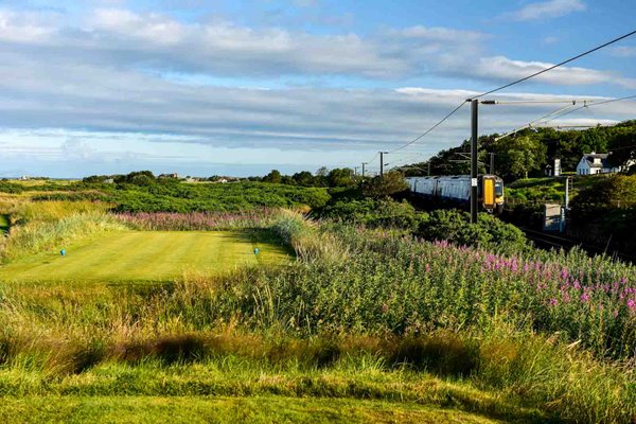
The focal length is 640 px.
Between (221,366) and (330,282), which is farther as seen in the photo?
(330,282)

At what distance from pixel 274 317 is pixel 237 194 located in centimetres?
3820

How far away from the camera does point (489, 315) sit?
8703 millimetres

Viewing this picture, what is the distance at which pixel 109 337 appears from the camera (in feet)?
26.7

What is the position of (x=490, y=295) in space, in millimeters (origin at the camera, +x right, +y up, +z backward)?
(2480, -1198, -9234)

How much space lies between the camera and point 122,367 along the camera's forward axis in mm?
7039

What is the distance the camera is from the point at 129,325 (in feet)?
29.8

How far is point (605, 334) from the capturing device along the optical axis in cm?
833

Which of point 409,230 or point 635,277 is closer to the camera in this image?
point 635,277

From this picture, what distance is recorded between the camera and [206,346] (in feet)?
24.9

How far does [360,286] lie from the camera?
947 cm

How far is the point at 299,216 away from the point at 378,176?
71.6ft

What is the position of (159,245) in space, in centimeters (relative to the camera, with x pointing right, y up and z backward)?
(-428, -90, -1734)

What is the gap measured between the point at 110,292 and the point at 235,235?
31.1 ft

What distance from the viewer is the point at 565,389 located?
6434 millimetres

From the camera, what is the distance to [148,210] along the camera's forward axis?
30.7m

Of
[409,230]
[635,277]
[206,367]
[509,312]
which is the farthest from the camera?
[409,230]

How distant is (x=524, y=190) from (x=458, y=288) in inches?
2650

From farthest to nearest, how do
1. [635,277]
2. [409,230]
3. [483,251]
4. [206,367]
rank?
[409,230] > [483,251] > [635,277] > [206,367]

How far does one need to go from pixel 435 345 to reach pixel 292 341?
173 centimetres

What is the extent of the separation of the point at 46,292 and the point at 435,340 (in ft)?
21.2

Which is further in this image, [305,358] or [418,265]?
[418,265]

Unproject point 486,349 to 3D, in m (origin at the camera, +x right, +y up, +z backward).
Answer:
(1.92, -1.56, -7.31)
